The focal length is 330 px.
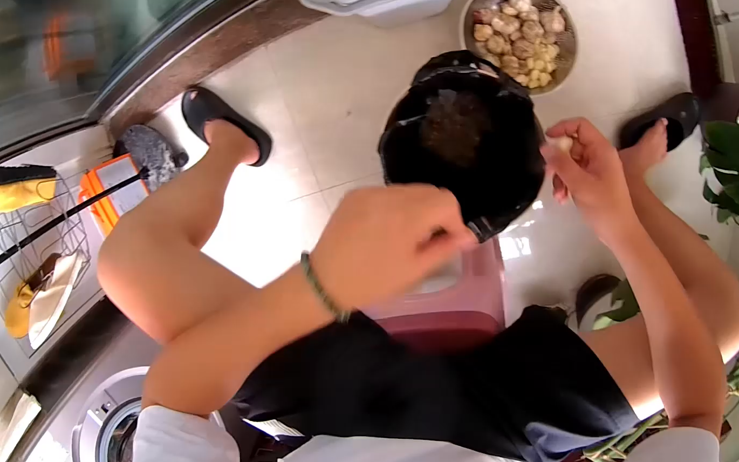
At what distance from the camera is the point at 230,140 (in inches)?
25.64

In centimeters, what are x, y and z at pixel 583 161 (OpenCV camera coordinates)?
(21.9, -7.1, 28.3)

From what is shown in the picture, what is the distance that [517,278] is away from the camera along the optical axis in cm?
73.5

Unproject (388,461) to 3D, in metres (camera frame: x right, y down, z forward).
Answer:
(0.017, 0.211, 0.249)

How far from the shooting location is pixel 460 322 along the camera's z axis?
0.514 metres

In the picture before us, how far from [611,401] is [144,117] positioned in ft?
3.788

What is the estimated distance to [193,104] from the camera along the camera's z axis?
2.220 feet

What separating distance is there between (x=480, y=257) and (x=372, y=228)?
18.25 inches

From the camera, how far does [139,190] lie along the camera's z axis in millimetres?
741

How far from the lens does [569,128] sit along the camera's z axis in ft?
0.925

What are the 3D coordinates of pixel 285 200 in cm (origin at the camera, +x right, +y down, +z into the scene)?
(-19.3, -6.9, 75.0)

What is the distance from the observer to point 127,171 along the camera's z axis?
2.310ft

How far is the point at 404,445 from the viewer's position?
11.20 inches

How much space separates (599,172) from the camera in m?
0.253

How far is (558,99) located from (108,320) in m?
1.068
